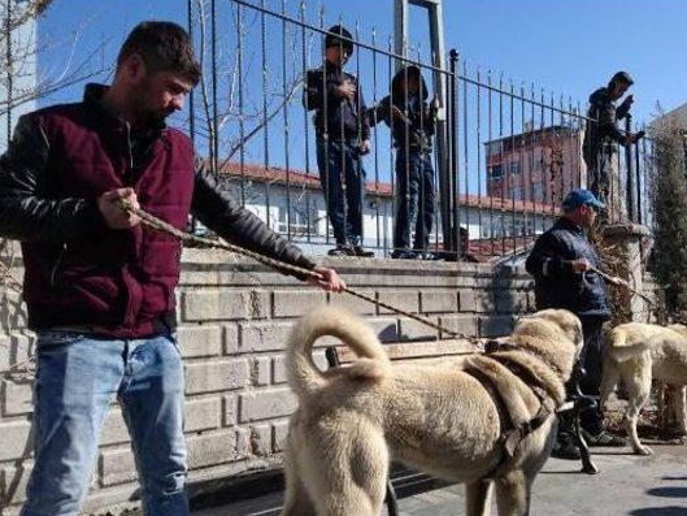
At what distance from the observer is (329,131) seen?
6231 millimetres

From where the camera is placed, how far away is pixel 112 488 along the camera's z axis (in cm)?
430

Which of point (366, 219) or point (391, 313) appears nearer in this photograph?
point (391, 313)

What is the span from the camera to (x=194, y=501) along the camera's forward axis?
4571mm

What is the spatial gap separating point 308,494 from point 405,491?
2.19 meters

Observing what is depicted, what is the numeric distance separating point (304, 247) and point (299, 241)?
79 mm

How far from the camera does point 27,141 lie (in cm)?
230

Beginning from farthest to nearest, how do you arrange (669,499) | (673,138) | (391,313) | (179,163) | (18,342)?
1. (673,138)
2. (391,313)
3. (669,499)
4. (18,342)
5. (179,163)

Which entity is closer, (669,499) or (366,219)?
(669,499)

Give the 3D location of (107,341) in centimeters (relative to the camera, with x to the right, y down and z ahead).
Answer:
(-80, 28, 238)

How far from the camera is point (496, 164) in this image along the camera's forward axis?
26.5ft

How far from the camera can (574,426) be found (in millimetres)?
5559

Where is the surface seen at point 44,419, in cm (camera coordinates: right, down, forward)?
(-96, 52, 227)

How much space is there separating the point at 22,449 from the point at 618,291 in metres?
6.40

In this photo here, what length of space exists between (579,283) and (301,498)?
396cm

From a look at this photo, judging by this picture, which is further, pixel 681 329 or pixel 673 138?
pixel 673 138

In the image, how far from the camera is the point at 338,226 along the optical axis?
6.20m

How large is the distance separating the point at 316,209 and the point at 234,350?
1.86 m

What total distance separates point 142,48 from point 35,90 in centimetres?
350

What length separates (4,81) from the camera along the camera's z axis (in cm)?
491

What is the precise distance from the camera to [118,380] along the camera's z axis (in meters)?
2.45

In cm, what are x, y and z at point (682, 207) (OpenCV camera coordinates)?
(463, -69, 964)

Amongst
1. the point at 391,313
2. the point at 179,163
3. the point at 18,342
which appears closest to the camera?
the point at 179,163
